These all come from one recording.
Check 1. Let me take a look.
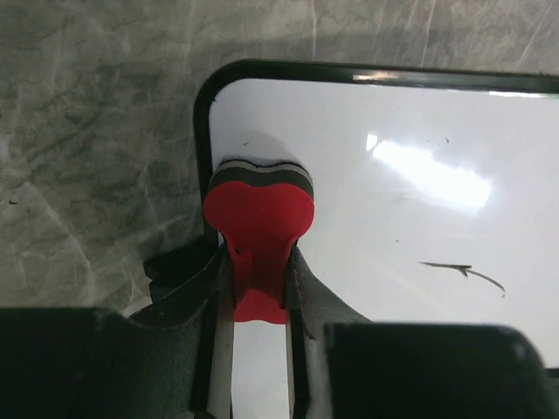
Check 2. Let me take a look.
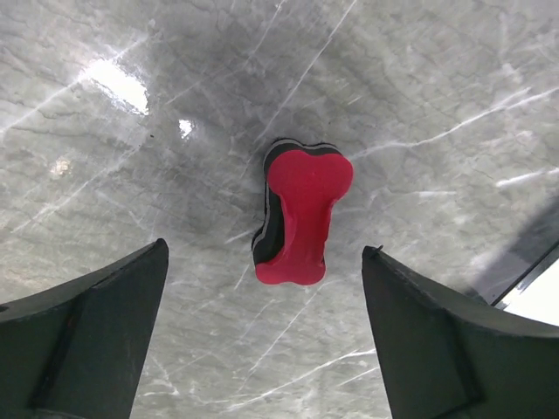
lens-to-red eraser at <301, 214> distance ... 6.1 inches
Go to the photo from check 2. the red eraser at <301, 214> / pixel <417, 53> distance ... 3.4 inches
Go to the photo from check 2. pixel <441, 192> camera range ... 7.2 inches
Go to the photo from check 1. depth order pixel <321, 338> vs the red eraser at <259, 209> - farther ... the red eraser at <259, 209>
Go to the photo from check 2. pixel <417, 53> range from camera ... 5.7 inches
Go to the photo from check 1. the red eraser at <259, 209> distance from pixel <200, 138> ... 1.3 inches
